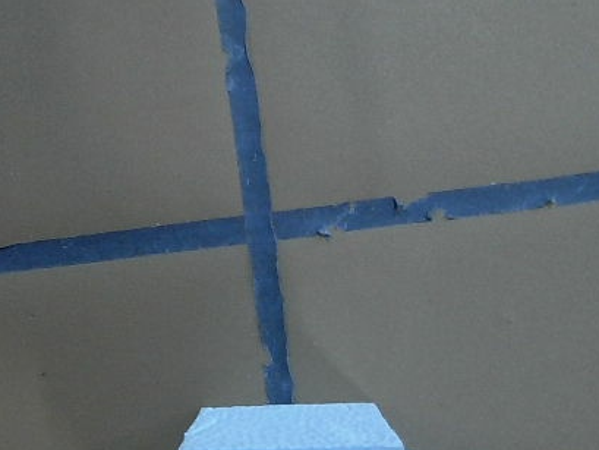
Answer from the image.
Operator: Judging from the image, how far is the point at x=242, y=96 from the point at x=314, y=12, in centimeters?
Robot: around 3.8 cm
Operator: How much distance separates the camera from the point at x=242, y=96, in centimeters?
Robot: around 23.8 cm
Operator: What distance is the point at x=450, y=417 from the camera at, in centimeters?
Robot: around 23.4 cm
Operator: Depth reading at the point at x=312, y=248, in centimeters?
Robot: around 23.5 cm
